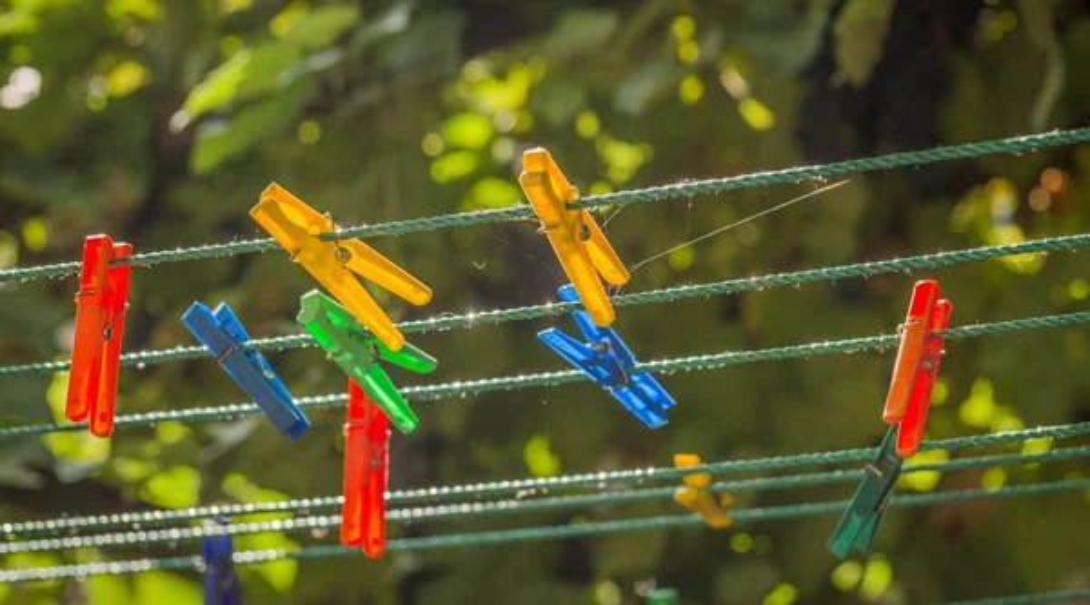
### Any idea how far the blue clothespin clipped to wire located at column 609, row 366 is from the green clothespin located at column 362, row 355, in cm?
9.7

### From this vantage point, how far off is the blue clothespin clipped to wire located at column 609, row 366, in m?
0.940

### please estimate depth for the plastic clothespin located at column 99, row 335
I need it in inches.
37.1

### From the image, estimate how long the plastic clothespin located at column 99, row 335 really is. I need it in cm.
7.7

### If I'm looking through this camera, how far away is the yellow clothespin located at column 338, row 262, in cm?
90.4

